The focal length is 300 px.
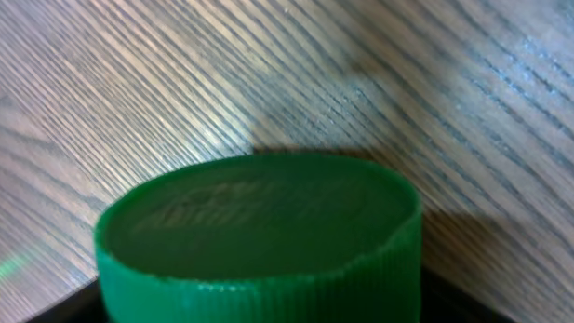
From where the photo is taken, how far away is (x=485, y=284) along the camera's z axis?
0.297ft

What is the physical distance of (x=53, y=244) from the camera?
0.525 ft

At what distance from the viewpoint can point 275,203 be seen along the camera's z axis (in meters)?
0.079

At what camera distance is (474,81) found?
0.254 feet

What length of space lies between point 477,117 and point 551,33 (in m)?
0.023

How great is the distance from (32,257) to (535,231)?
236 millimetres

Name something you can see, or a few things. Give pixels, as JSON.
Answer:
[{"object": "green cap", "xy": [256, 226]}]

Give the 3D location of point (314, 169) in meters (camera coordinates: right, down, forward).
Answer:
(0.008, 0.002, 0.090)

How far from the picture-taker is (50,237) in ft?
0.523

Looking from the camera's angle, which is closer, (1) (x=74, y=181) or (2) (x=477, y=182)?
(2) (x=477, y=182)

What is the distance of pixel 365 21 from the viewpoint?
0.082 metres

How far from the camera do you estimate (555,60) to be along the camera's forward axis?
7.1 cm

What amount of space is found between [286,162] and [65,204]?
4.85 inches

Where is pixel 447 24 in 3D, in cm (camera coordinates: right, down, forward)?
(4.0, -3.4, 7.6)

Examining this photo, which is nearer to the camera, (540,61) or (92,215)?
(540,61)

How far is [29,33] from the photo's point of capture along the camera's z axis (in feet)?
0.405

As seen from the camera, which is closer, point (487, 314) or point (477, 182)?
point (487, 314)

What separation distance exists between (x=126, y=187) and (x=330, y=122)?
0.308 ft
